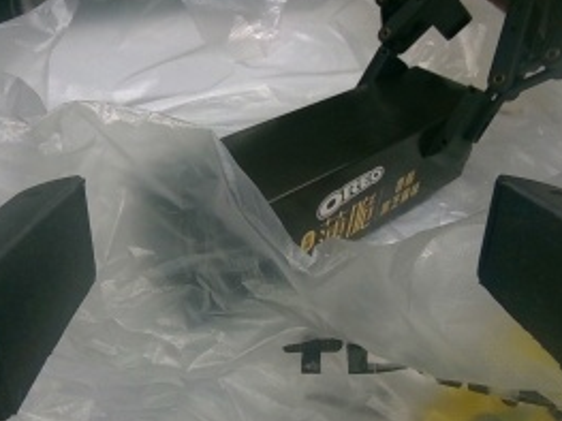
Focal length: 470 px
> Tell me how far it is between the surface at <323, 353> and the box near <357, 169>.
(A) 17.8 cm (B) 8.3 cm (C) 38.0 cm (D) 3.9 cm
(B)
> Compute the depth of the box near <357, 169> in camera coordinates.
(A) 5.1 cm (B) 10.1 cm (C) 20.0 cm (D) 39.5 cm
(C)
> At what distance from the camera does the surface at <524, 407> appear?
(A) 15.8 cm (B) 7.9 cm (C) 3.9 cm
(A)
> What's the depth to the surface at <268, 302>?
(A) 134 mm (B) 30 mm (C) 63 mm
(A)
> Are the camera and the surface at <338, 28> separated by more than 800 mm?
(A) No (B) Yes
(A)
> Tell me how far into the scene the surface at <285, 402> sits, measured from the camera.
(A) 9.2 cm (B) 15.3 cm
(B)
